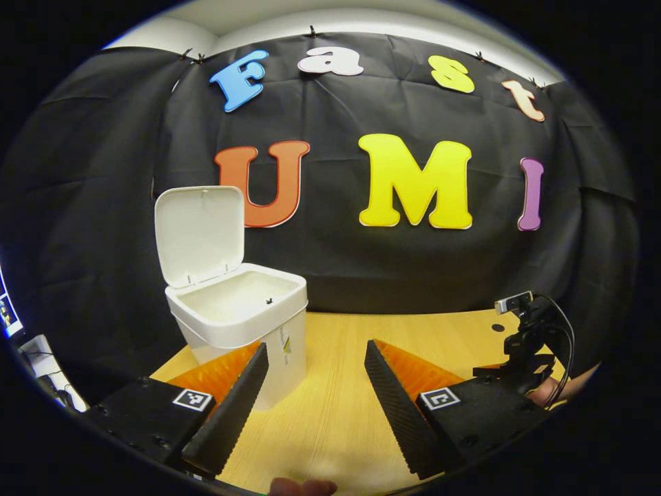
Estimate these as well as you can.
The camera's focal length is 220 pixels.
- How far away does point <285, 191> sit from the point where this was shot?
- approximately 24.6 inches
- how far is point <408, 285> from point <469, 386> in real life
- approximately 24.7 inches
- Say whether point <408, 285> is located less than 40 inches from the camera that shot this. Write 1 for yes and 0 for no.
- 1
- Camera-wise, point <469, 386> or point <355, 97>, which is closer?
- point <469, 386>
- Of point <254, 322> and point <310, 228>, which one is farther from the camera?
- point <310, 228>
- distance camera point <252, 329>
- approximately 10.0 inches
- how far apart point <310, 228> and point <254, 322>
- approximately 16.6 inches
